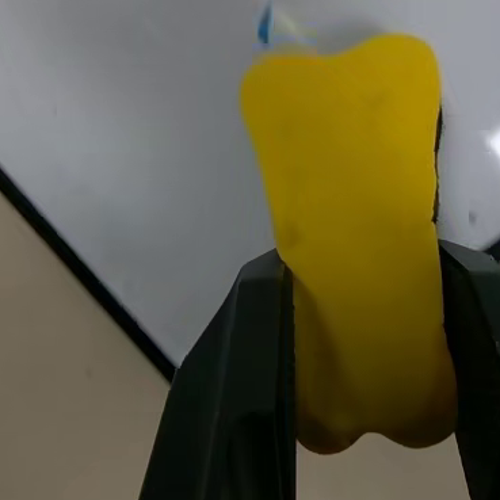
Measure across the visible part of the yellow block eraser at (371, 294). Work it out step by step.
Actual span ≈ 6.2 cm
Opposite edges: (335, 53), (394, 439)
Span in the image = sqrt((394 - 335)^2 + (439 - 53)^2) = 390 px
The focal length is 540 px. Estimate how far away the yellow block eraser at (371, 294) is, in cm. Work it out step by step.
Distance = focal length * actual span / span in the image = 540 * 6.2 / 390 = 8.6 cm
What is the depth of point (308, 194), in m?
0.09
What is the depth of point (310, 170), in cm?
8.6
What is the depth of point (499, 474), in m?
0.07
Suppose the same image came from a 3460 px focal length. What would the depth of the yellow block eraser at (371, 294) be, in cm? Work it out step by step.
Distance = focal length * actual span / span in the image = 3460 * 6.2 / 390 = 55.0 cm
